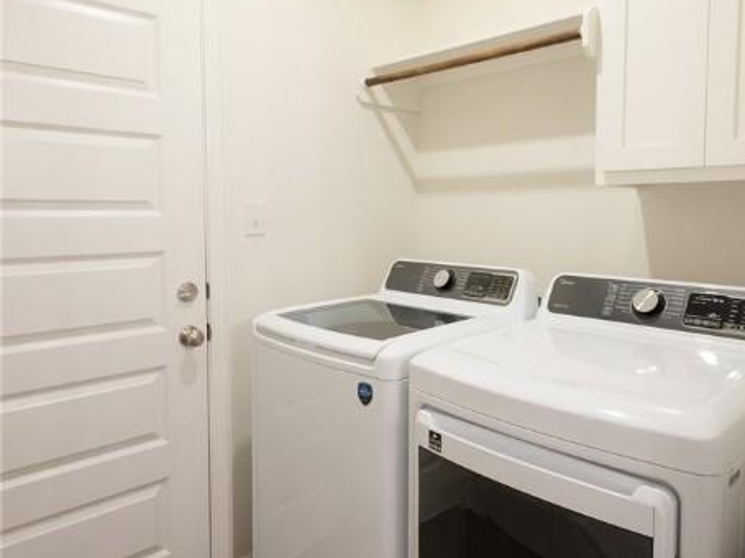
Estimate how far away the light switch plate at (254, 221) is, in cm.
201.8
